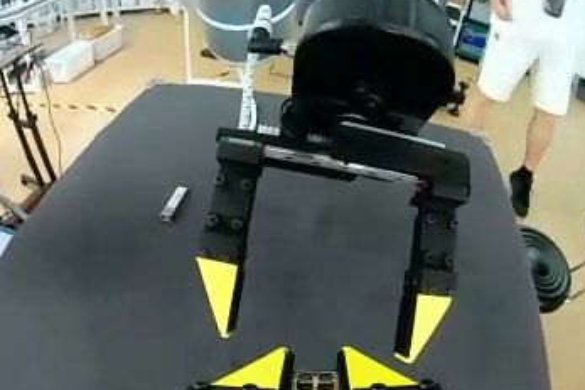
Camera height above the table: 0.31 meters
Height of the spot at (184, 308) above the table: 0.00 meters
